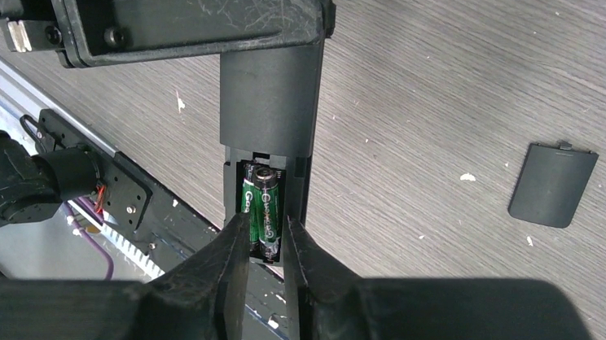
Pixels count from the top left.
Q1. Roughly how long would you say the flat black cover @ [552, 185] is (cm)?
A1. 6.1

